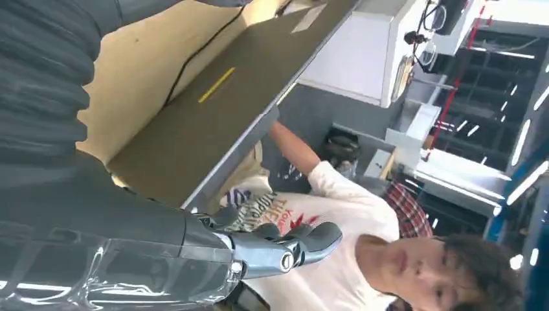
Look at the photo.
Input: is pixel (363,85) more distant from the lens than pixel (124,135)
Write 1 for yes and 0 for no.
Output: 1
Input: Pixel (87,146) and pixel (413,37): which one is nearer to the camera?
Output: pixel (87,146)
Input: What depth would a depth sensor at the camera report for pixel (389,76) in inches? Just the number.
Output: 23.0
Input: Can you tell how far pixel (371,21) is from the camera in inches? Just the number.
Output: 20.6
Input: Estimate the distance from the camera to pixel (132,68). In inches, please. Just the number.
Output: 15.6
